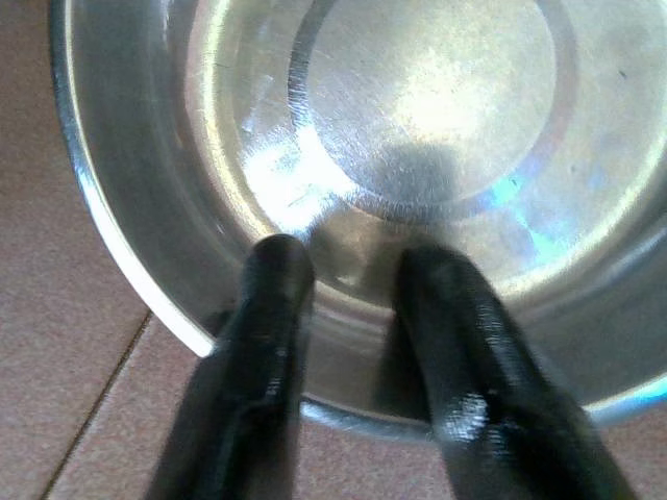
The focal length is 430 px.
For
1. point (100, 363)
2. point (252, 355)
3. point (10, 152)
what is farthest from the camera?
point (10, 152)

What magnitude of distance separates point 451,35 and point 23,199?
14.2cm

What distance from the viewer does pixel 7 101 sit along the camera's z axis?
15.2 cm

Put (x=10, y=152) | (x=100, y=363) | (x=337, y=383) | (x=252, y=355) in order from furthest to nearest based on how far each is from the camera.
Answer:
1. (x=10, y=152)
2. (x=100, y=363)
3. (x=337, y=383)
4. (x=252, y=355)

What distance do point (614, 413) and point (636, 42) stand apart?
0.096 m

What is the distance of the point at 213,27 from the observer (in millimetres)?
126

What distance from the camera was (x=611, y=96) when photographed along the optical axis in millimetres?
114

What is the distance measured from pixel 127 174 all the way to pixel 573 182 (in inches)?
4.72

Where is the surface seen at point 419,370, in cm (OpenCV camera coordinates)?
(1.8, 2.7, 9.3)

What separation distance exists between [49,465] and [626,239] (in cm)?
16.2

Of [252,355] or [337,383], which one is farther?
[337,383]

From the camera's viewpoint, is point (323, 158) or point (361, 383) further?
point (323, 158)

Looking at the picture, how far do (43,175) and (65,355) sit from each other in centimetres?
6.4

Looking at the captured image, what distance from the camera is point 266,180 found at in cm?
12.4

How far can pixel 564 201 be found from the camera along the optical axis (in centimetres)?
11.5

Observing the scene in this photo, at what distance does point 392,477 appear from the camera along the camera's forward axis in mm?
102

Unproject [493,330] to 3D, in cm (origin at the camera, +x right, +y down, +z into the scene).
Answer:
(2.4, 1.3, 6.6)

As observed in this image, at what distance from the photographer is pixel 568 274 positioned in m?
0.115

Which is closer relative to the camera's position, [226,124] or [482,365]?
[482,365]

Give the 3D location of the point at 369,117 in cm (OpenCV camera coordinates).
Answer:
(0.9, -3.7, 12.0)

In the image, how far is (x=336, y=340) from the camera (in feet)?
0.345

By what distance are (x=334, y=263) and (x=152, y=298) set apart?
48 millimetres

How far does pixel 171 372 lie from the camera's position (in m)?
0.114
